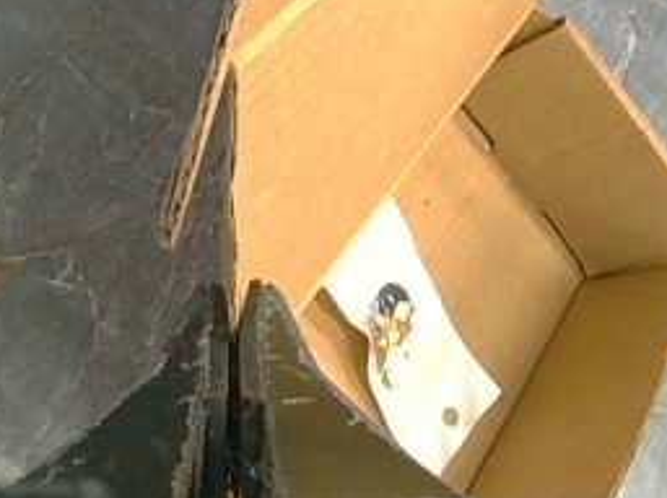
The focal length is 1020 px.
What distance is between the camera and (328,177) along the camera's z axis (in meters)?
0.197

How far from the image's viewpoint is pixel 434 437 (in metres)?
0.310

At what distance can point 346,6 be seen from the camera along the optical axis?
163 mm

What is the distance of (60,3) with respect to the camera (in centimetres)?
27.0

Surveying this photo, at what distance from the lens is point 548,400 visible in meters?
0.327

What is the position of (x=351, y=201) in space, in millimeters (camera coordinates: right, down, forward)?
(4, -10, 219)

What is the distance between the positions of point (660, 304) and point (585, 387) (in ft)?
0.126

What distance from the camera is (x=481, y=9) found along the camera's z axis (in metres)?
0.240

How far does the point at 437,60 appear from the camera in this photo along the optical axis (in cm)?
22.9

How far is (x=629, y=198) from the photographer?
33.8 centimetres

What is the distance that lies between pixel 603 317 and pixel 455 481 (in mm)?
76

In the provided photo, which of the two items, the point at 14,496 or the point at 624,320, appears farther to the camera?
the point at 624,320

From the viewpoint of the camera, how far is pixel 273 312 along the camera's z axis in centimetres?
13.2

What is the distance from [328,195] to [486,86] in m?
0.147

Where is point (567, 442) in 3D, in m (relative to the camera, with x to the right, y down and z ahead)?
(0.068, 0.056, 0.308)

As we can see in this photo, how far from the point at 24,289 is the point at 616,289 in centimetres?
19.9

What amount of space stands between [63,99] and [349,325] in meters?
0.104

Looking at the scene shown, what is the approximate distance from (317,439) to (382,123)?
0.429ft

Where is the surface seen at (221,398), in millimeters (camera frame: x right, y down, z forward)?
(-11, 15, 103)
